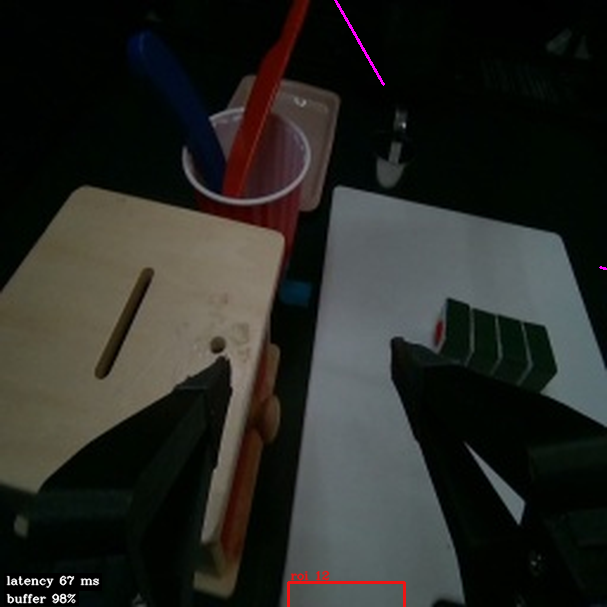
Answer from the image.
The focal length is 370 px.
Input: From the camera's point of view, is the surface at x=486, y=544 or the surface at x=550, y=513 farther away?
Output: the surface at x=486, y=544
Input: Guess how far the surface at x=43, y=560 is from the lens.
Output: ~6.8 cm
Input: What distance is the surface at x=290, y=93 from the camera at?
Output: ~54.2 cm
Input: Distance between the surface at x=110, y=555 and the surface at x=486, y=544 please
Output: ~9.3 cm
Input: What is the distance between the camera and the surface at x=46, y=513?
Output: ~6.8 cm
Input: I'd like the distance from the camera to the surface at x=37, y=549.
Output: ~6.8 cm
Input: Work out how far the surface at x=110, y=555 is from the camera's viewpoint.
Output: ~6.8 cm
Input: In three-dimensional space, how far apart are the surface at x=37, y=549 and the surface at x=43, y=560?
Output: ~0.2 cm
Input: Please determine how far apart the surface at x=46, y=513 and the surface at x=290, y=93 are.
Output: ~54.2 cm
